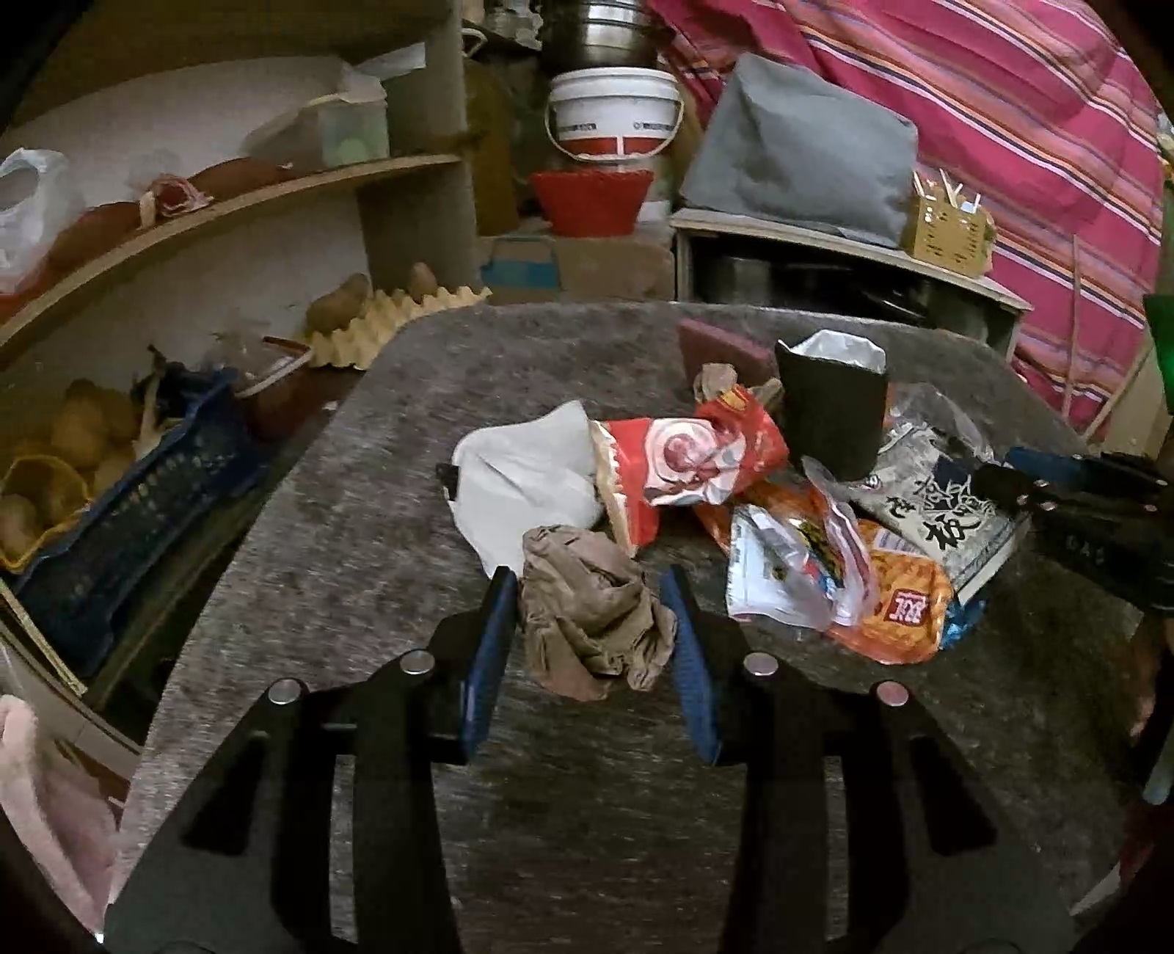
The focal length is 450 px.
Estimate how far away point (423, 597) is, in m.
0.192
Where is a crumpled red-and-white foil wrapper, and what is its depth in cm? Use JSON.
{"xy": [682, 461], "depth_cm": 19.7}
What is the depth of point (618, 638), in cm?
10.3
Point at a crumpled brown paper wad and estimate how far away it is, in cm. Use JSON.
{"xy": [594, 616], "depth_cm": 10.2}
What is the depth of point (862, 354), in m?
0.214
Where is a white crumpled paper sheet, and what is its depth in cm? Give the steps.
Position in the image: (521, 478)
Opposite edges: (453, 517), (596, 473)
Apparent size = √((596 - 453)² + (517 - 473)²) = 150 px
True size ≈ 7.4 cm
Depth = focal length × true size / apparent size = 450 × 7.4 / 150 = 22.2 cm
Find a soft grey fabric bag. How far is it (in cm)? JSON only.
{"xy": [799, 147], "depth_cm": 63.8}
